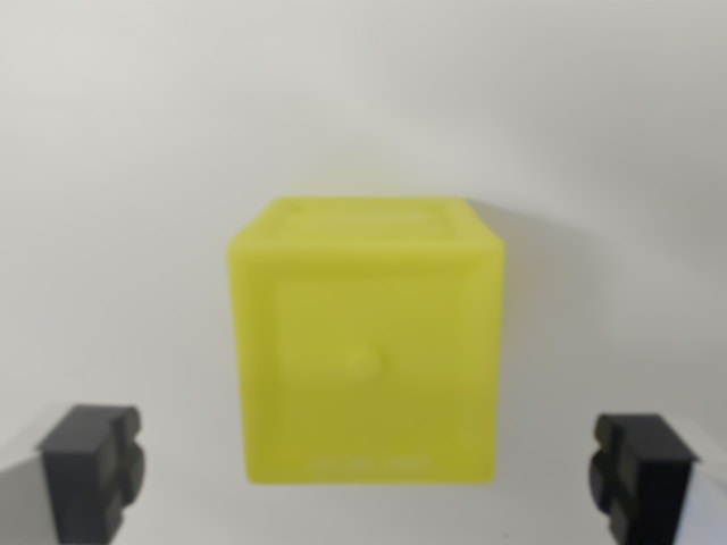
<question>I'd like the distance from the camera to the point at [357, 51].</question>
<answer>approx. 5.9 inches</answer>
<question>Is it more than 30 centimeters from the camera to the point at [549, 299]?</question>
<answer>no</answer>
